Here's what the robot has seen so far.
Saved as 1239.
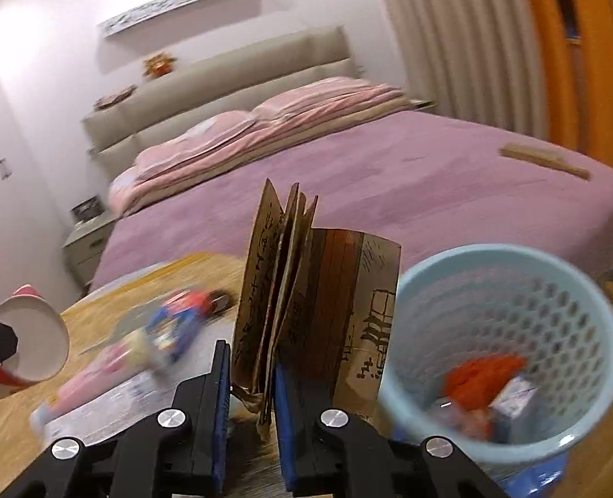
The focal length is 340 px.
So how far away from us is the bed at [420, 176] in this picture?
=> The camera sees the bed at [420, 176] at a depth of 100.2 cm.
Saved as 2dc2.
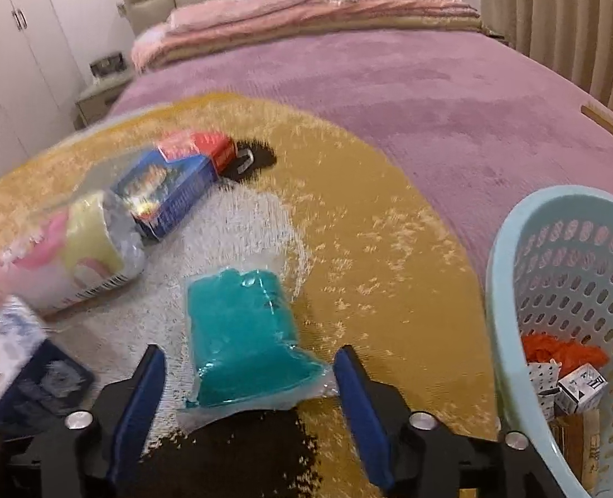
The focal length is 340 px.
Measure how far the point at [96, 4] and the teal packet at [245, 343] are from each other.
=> The 3D distance between the point at [96, 4] and the teal packet at [245, 343] comes to 245.7 cm.
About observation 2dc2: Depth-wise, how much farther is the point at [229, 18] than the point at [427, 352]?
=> The point at [229, 18] is more remote from the camera than the point at [427, 352] by 108.5 cm.
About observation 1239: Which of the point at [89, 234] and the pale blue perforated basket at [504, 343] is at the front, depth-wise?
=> Comparing the point at [89, 234] and the pale blue perforated basket at [504, 343], the smaller distance from the camera belongs to the pale blue perforated basket at [504, 343].
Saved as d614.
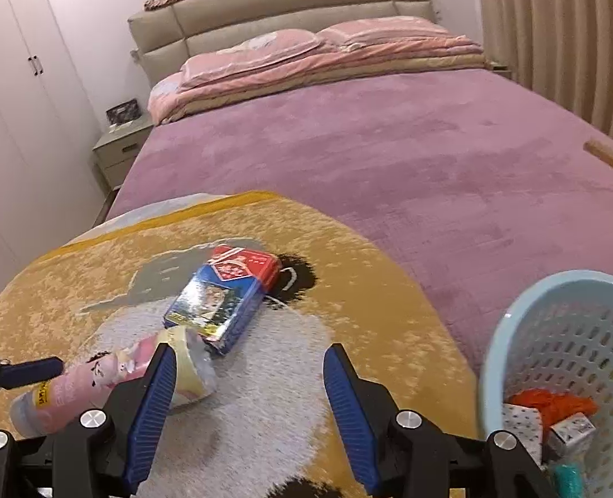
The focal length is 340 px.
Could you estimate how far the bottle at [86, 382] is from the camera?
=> The estimated depth of the bottle at [86, 382] from the camera is 17.4 cm.
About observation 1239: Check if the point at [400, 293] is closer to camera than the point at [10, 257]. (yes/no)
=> yes
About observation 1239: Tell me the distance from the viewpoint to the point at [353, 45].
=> The estimated depth of the point at [353, 45] from the camera is 230.9 cm.
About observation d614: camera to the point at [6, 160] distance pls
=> Seen from the camera, the point at [6, 160] lies at a depth of 106.0 cm.
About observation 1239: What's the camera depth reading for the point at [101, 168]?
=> The depth of the point at [101, 168] is 208.0 cm.
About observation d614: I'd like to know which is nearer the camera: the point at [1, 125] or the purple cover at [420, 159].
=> When the point at [1, 125] and the purple cover at [420, 159] are compared by distance to the camera, the closer is the purple cover at [420, 159].
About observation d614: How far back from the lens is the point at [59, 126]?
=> The point at [59, 126] appears at a camera distance of 151.5 cm.
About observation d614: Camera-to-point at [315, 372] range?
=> The distance between the lens and the point at [315, 372] is 21.3 cm.
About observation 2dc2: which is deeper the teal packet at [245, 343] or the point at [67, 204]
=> Seen from the camera, of the teal packet at [245, 343] and the point at [67, 204] the further one is the point at [67, 204].
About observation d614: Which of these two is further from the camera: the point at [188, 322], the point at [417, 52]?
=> Seen from the camera, of the point at [188, 322] and the point at [417, 52] the further one is the point at [417, 52].
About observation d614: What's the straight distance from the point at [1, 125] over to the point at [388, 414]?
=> The point at [1, 125] and the point at [388, 414] are 177.4 cm apart.
